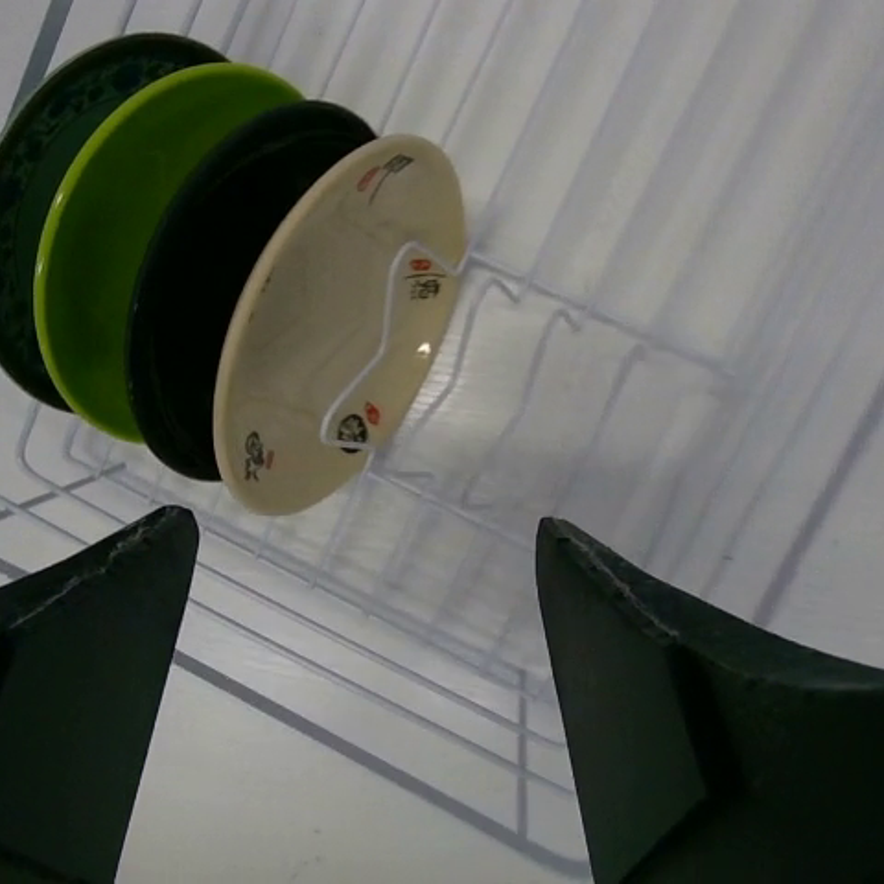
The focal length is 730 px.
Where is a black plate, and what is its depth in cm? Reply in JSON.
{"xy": [210, 295], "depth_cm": 24.5}
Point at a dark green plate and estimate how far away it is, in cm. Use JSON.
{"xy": [19, 221], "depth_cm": 23.9}
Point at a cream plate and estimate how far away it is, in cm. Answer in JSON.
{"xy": [326, 341], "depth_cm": 27.8}
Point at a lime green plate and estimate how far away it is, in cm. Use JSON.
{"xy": [142, 212], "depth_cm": 24.2}
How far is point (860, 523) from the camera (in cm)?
33.0
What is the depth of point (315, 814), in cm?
37.8
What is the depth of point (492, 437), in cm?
34.9
